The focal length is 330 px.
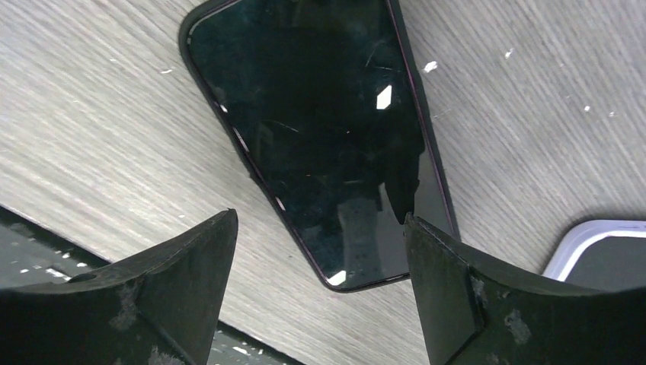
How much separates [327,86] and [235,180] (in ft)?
0.216

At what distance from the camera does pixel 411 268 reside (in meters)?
0.135

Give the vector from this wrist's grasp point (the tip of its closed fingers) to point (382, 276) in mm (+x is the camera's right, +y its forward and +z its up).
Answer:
(34, 29, -34)

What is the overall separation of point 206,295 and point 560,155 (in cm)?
16.0

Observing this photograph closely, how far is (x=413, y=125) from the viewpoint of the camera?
0.428 ft

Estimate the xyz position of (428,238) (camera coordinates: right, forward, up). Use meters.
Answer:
(0.036, 0.114, -0.019)

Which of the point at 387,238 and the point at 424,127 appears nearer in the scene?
the point at 424,127

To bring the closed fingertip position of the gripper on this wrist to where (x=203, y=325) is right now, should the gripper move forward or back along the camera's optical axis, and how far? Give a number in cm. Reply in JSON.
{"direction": "back", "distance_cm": 3.8}

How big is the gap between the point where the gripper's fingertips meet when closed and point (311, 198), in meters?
0.011

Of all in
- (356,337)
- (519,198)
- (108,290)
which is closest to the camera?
(108,290)

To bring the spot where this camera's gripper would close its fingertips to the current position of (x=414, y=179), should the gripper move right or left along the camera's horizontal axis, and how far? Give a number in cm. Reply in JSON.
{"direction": "right", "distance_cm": 4.3}

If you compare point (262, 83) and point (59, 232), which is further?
point (59, 232)

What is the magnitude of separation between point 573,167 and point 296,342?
19.4cm

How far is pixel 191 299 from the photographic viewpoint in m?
0.101

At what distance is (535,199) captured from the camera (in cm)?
16.1

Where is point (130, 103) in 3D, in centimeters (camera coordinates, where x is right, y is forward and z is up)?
(-8.0, 13.5, 3.3)

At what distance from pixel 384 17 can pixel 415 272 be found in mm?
94

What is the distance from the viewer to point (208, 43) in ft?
0.366

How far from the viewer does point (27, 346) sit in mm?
50

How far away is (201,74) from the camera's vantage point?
0.117 meters

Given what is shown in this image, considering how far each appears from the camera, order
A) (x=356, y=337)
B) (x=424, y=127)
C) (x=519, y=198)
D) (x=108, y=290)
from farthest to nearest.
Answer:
(x=356, y=337) → (x=519, y=198) → (x=424, y=127) → (x=108, y=290)

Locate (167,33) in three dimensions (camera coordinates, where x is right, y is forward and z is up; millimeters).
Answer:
(-58, 121, 56)

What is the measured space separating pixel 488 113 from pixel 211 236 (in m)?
0.121

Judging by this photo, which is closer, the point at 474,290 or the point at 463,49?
the point at 474,290

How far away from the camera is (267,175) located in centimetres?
14.1

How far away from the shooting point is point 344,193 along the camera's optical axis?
14.7cm
